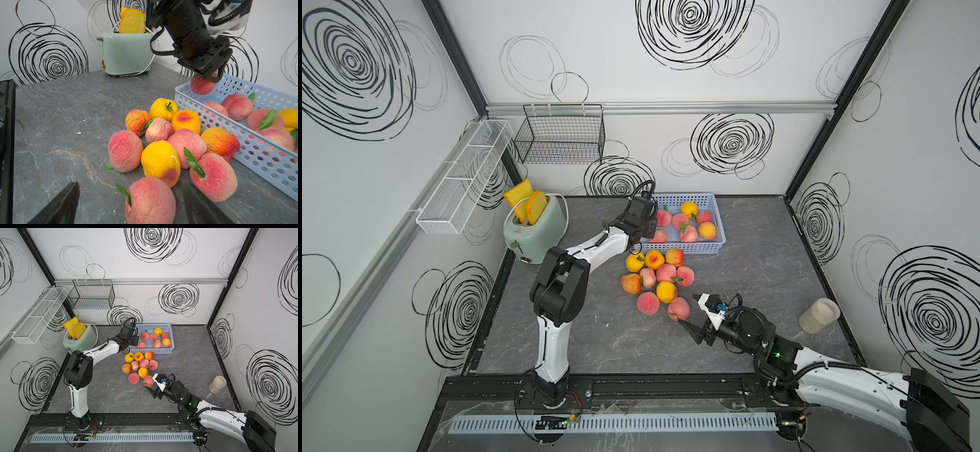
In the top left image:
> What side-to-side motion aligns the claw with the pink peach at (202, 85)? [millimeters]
179 millimeters right
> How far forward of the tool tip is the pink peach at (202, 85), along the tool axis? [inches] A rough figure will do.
~10 inches
